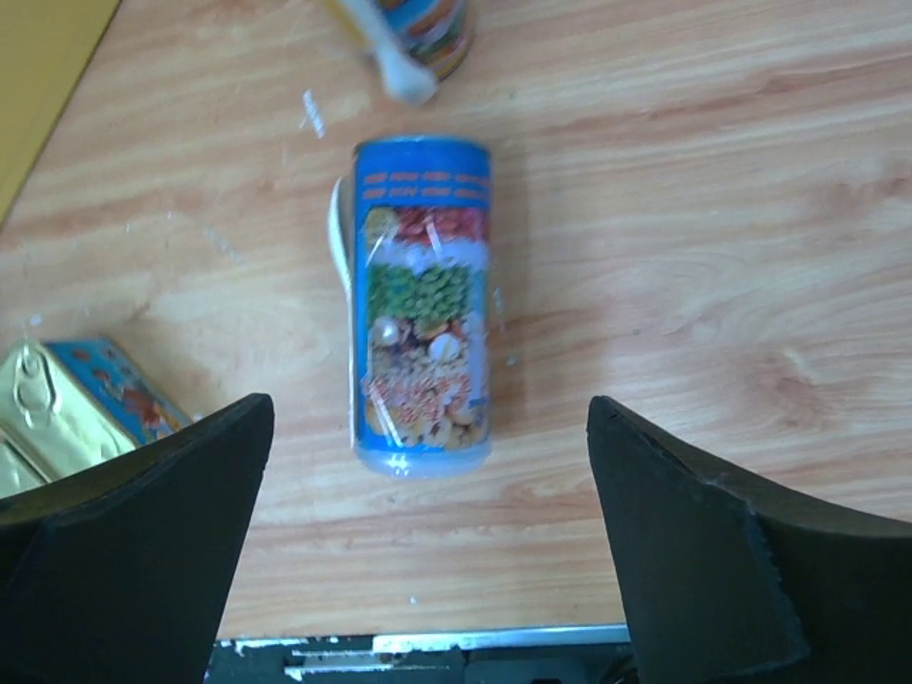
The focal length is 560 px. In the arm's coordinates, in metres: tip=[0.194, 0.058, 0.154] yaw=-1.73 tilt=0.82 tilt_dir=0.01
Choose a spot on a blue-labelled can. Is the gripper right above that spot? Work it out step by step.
Blue-labelled can: pixel (419, 250)
Spot straight below the gripper: (475, 371)
Error right in the image ≈ -0.023 m
Error up in the image ≈ 0.052 m
Image right, in the arm's axes = (cos(yaw), sin(yaw)) = (cos(-1.73), sin(-1.73)) = (-0.159, -0.987)
Image up, in the arm's axes = (-sin(yaw), cos(yaw)) = (0.987, -0.159)
Move = error right × image right + error up × image up = -0.023 × (-0.159, -0.987) + 0.052 × (0.987, -0.159) = (0.055, 0.014) m
Goal = tip + move = (0.194, 0.058) + (0.055, 0.014) = (0.249, 0.072) m
Length of the move = √(0.055² + 0.014²) = 0.057 m
Lined up (within 0.02 m)? 0.057 ≥ 0.02, so no
